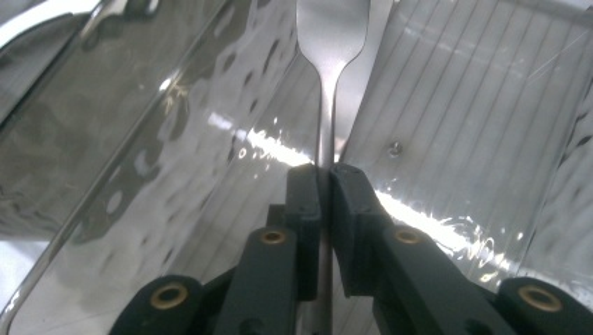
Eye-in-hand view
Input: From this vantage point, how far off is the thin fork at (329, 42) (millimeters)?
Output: 96 mm
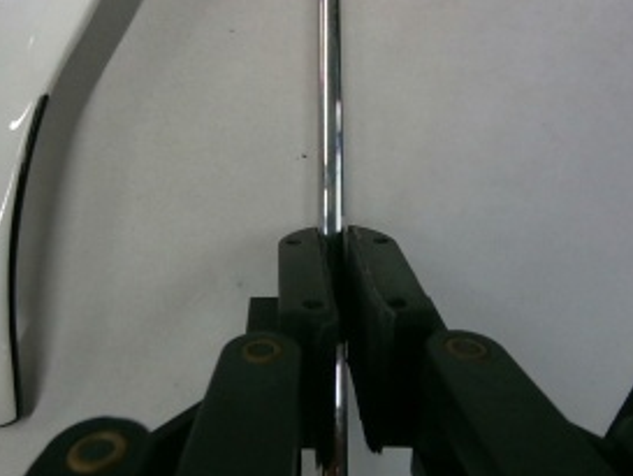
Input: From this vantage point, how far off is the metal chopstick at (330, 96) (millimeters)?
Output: 110 mm
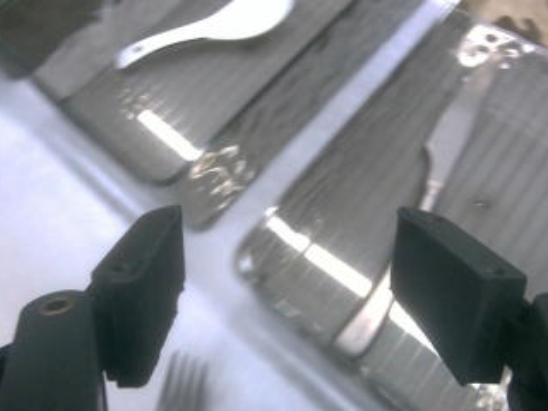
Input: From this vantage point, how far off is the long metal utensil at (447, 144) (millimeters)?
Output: 246 mm
